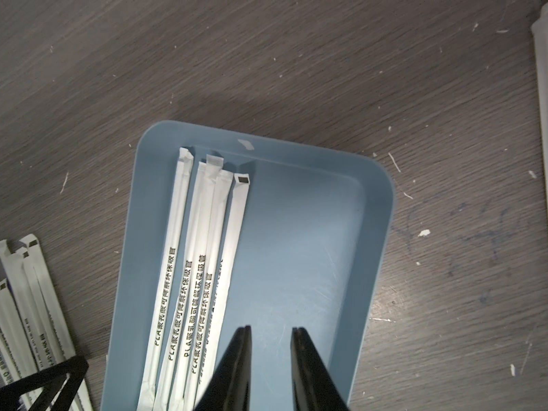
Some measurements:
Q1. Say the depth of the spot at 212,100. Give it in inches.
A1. Estimated at 8 in.

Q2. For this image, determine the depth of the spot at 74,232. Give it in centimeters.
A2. Roughly 24 cm.

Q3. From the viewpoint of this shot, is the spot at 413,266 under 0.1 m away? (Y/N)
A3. N

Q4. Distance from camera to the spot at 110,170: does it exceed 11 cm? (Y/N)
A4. Y

